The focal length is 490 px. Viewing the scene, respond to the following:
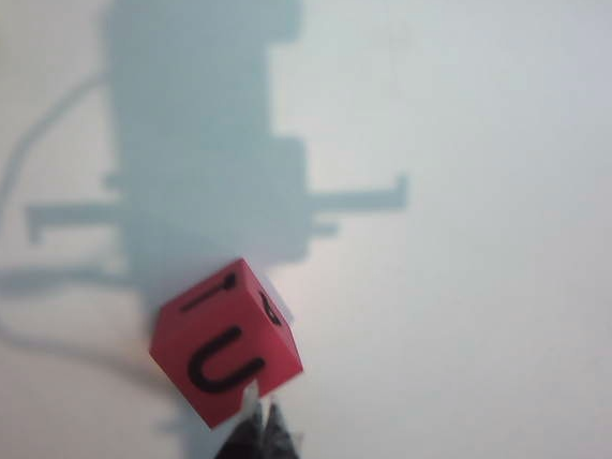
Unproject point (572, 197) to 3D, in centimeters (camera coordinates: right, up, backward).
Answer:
(15.8, 1.9, -28.9)

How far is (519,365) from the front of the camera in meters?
0.306

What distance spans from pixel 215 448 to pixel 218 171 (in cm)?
16.1

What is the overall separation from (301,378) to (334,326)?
3.6 centimetres

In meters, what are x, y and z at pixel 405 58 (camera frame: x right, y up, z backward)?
(0.053, 0.091, -0.259)

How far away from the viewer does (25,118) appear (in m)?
0.238

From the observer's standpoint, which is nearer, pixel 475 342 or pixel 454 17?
pixel 454 17

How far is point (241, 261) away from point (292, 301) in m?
0.039

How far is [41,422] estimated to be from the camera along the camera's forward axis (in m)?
0.268

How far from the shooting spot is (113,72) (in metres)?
0.240

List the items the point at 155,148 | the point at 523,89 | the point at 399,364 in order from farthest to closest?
the point at 399,364, the point at 523,89, the point at 155,148

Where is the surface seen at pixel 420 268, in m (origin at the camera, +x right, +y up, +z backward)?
(0.067, -0.023, -0.284)

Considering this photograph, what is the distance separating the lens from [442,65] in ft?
0.863

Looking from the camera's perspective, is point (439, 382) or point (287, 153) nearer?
point (287, 153)

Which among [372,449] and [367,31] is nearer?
[367,31]

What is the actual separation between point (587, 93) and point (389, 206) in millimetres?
131

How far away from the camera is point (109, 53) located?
0.238m

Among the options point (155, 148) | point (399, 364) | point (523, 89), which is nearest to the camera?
point (155, 148)

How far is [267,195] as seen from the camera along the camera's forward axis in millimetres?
263

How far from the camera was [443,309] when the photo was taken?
0.955 ft

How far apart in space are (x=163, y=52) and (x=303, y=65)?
70 mm

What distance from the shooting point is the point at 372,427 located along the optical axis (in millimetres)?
299

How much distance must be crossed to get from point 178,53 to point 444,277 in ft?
0.625
